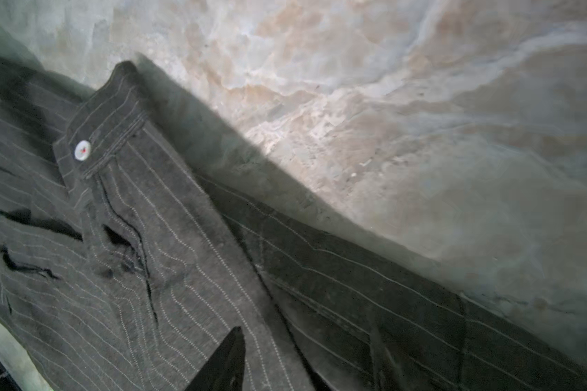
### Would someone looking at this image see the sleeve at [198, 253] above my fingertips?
Yes

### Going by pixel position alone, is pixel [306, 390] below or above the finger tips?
Below

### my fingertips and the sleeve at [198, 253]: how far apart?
About 64 millimeters

